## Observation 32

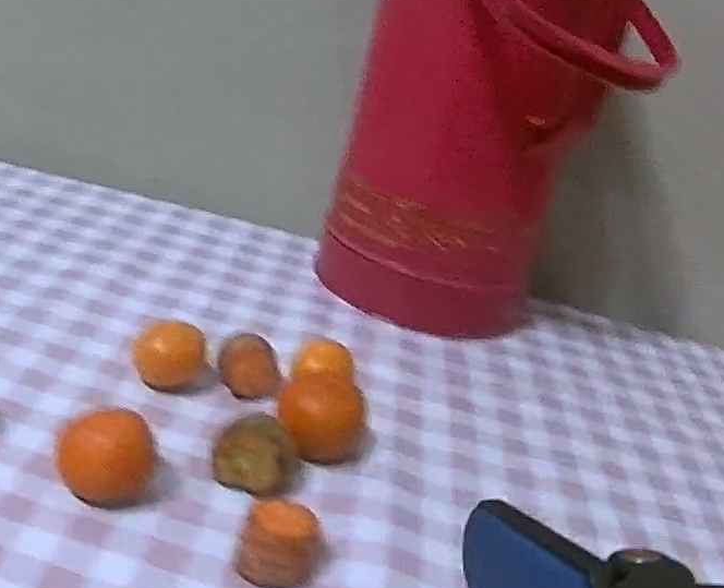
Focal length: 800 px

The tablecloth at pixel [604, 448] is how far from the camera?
Around 447 mm.

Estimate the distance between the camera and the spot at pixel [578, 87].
Around 453 mm.

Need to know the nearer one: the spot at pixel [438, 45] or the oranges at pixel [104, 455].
The oranges at pixel [104, 455].

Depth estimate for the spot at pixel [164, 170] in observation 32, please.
Around 664 mm.

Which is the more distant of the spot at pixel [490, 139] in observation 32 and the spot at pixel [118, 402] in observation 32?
The spot at pixel [490, 139] in observation 32.

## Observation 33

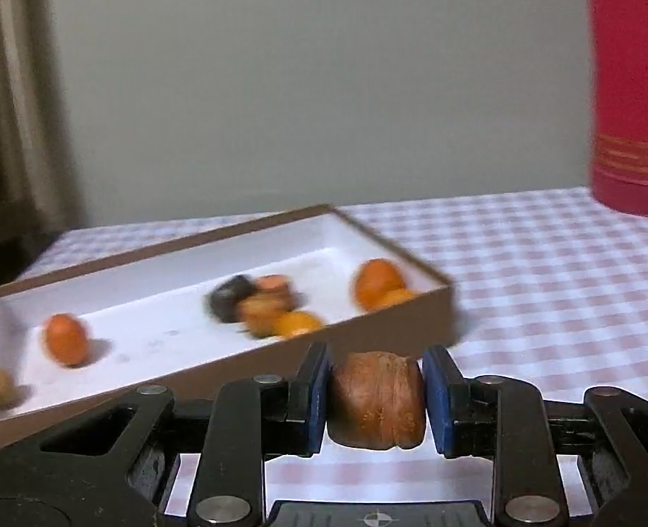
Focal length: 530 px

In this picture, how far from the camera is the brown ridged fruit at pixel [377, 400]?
Around 131 mm.

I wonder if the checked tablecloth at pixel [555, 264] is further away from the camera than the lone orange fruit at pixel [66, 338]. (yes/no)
Yes.

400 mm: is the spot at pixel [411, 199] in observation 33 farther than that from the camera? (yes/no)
Yes.

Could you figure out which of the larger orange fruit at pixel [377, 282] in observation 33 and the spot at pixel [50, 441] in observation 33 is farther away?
The larger orange fruit at pixel [377, 282] in observation 33.

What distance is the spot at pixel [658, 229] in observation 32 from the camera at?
Around 652 mm.

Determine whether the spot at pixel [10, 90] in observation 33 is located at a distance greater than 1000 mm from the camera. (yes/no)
No.

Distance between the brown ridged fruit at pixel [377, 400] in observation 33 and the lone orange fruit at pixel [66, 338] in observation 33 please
Around 296 mm.

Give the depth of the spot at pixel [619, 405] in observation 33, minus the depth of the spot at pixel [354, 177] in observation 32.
-453 mm.

